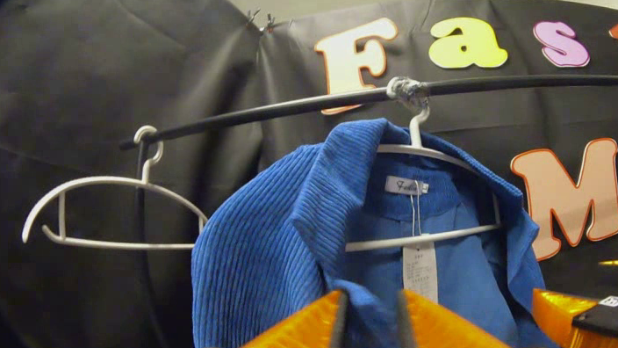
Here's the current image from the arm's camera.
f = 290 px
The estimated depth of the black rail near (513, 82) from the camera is 23.5 cm.
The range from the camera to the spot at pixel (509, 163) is 52.9 cm.
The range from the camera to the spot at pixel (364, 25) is 75.0 cm.
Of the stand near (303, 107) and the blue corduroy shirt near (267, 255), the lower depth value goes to the blue corduroy shirt.
